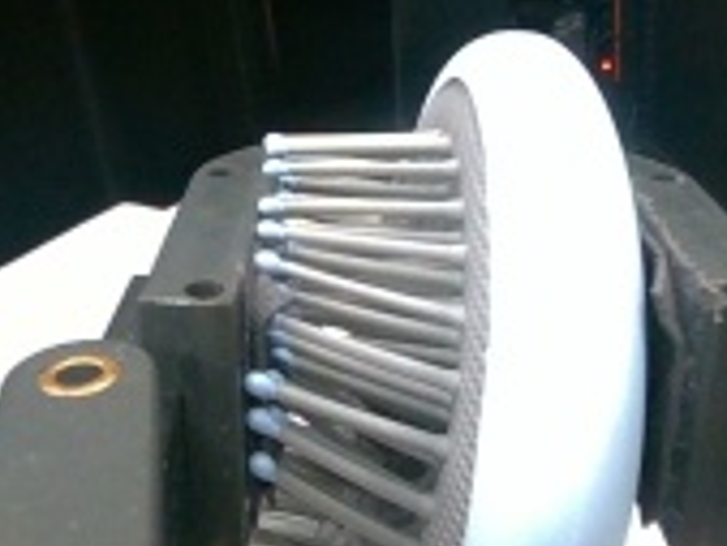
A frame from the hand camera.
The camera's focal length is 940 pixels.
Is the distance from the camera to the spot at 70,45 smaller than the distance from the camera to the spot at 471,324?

no

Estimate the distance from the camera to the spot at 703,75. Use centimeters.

171.2cm

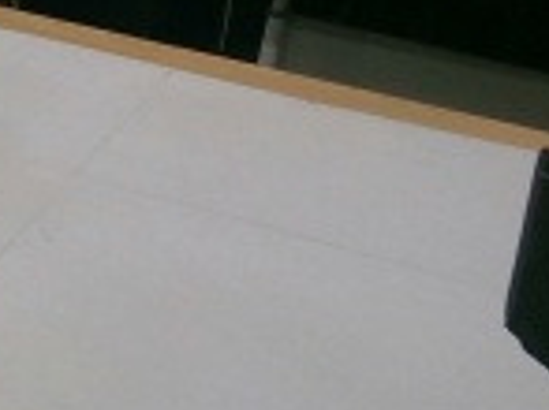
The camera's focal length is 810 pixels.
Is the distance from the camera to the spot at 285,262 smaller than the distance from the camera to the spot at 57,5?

yes

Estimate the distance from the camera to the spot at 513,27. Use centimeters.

179.2cm

